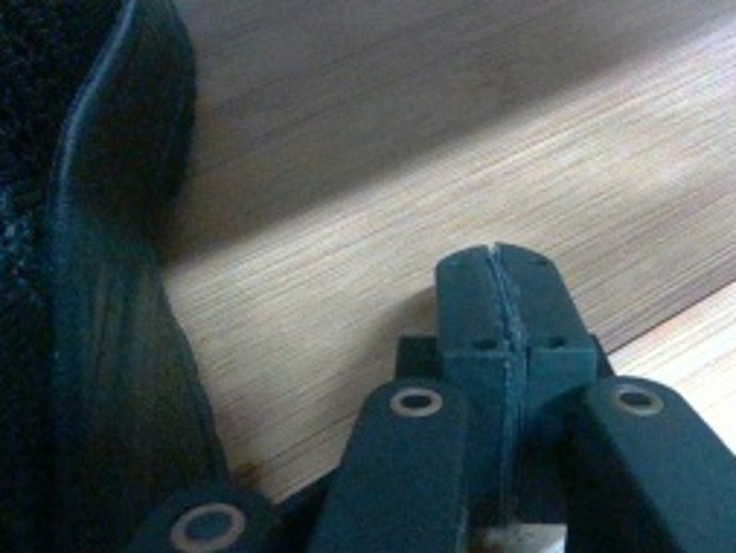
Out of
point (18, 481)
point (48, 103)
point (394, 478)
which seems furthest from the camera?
point (48, 103)

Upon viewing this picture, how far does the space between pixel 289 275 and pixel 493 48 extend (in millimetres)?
79

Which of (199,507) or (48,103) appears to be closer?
(199,507)

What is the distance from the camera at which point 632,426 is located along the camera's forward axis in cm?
6.4

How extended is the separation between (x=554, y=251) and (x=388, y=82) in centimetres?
6.2

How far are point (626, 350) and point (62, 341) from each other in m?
0.09

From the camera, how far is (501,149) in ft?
0.45

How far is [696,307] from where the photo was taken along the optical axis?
0.11 m

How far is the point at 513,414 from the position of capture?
75 millimetres

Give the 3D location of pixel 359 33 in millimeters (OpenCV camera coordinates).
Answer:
(-2, -64, 167)

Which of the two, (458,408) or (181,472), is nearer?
(458,408)

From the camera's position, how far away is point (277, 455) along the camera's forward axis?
0.11m

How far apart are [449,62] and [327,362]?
0.275ft

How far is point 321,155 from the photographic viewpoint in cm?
14.5

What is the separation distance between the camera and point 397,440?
0.07m

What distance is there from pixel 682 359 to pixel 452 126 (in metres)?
0.07

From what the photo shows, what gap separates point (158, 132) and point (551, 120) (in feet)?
0.29

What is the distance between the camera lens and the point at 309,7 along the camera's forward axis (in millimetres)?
176

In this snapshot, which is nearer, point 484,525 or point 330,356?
point 484,525

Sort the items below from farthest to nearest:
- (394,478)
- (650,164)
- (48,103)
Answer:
(650,164) > (48,103) > (394,478)

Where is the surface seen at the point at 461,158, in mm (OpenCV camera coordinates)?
(21, -26, 138)

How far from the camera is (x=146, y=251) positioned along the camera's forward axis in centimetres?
12.8

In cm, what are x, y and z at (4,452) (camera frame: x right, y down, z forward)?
(-4.3, 2.1, 7.9)
